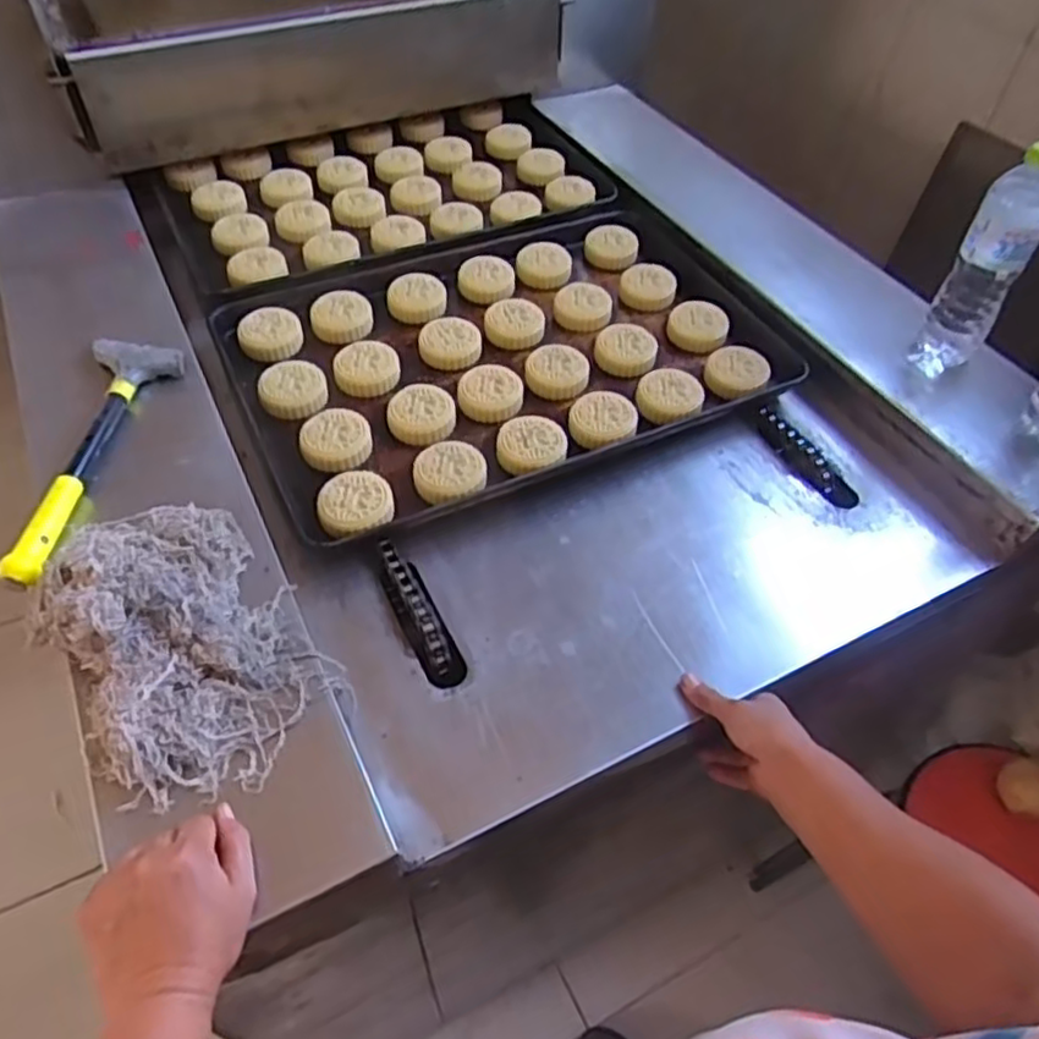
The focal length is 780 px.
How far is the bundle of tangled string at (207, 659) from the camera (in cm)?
59.1
